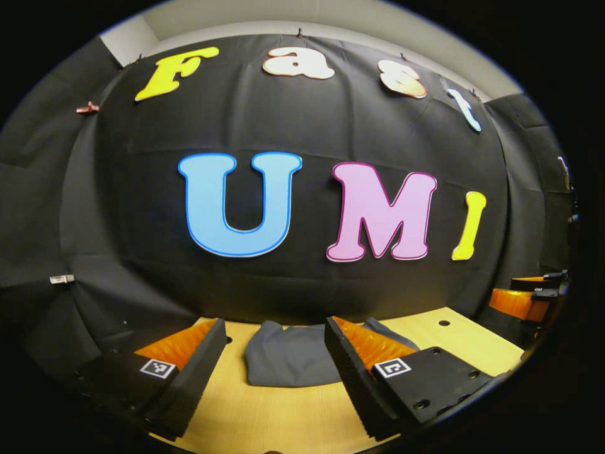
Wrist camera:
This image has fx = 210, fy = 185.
1. Which object has the greater depth, the dark grey garment near (290, 355) or the spot at pixel (169, 242)?
The spot at pixel (169, 242).
2. What distance is there between the spot at pixel (212, 192) and the dark grey garment near (290, 355) (cm)?
54.8 cm.
3. which one is more distant the spot at pixel (420, 297) or the spot at pixel (379, 152)
The spot at pixel (420, 297).
4. depth from camera for the spot at pixel (212, 192)
(in cm)
49.4 cm.
5. Find the real distance, not the image one, between the spot at pixel (394, 104) and the spot at pixel (169, 242). (in cm)
87.3 cm.
6. Guess how far the spot at pixel (332, 217) is from the lens. (in cm)
54.2 cm.
7. Estimate, in the real 3D scene, the distance from the spot at pixel (332, 217) to the spot at pixel (379, 152). (in cm)
25.7 cm.
8. Tell me how far into the scene the spot at pixel (305, 312) sits, measured from the camera. (in cm)
64.0 cm.
